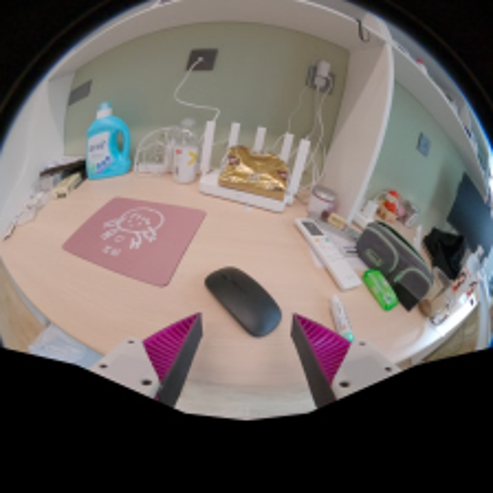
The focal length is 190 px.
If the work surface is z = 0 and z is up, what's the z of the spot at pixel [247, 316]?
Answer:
20 mm
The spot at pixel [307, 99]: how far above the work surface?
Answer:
314 mm
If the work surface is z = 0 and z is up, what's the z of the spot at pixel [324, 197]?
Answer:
62 mm
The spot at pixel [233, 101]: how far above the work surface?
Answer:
252 mm
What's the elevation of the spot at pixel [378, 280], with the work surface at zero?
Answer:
21 mm
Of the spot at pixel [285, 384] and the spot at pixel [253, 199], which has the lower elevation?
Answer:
the spot at pixel [285, 384]
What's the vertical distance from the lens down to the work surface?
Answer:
214 mm
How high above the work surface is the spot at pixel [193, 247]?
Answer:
0 mm
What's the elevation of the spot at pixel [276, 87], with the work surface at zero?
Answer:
326 mm
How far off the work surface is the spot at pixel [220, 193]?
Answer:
16 mm
